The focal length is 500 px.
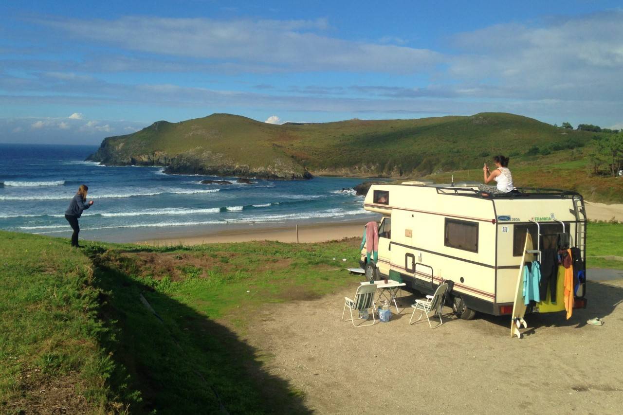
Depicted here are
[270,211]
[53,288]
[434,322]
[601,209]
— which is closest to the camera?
[53,288]

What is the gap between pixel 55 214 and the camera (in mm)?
37188

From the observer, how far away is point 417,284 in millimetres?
10992

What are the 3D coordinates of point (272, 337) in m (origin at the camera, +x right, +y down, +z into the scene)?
(-0.72, 2.42, 9.17)

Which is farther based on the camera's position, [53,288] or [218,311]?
[218,311]

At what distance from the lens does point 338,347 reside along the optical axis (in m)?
8.63

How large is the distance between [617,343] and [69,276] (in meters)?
9.35

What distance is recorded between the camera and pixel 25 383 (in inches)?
171

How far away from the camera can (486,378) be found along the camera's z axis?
744cm

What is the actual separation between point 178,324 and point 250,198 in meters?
46.1

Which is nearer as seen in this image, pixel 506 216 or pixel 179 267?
pixel 506 216

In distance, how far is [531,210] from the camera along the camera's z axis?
9109 mm

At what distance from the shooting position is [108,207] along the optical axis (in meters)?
42.6

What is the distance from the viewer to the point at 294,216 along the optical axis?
3969cm

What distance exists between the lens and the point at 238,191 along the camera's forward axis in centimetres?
6353

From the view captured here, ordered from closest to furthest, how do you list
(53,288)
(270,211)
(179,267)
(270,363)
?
(53,288) < (270,363) < (179,267) < (270,211)

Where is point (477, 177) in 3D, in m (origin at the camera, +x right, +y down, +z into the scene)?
(16.54, -2.96, 49.41)

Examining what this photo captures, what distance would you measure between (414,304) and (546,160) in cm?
6308

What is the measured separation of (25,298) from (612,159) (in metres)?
50.0

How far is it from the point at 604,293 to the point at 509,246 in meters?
5.01

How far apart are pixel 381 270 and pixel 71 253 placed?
7.02 metres

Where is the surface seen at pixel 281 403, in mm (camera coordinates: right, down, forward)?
(-404, 2638, 6676)

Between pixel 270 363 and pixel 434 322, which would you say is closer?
pixel 270 363
